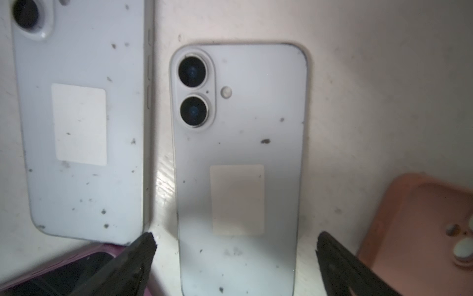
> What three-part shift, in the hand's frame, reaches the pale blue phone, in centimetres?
0.3 cm right, 3.3 cm up, 2.1 cm forward.
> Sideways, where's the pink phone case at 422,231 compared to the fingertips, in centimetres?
11.3 cm right.
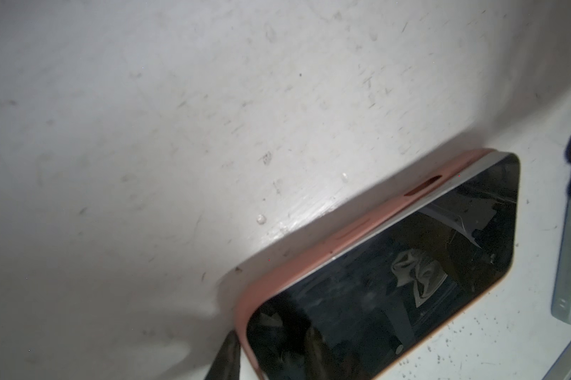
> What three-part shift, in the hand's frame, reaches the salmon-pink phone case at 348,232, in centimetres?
3.1 cm right, 3.7 cm up, 1.6 cm forward.
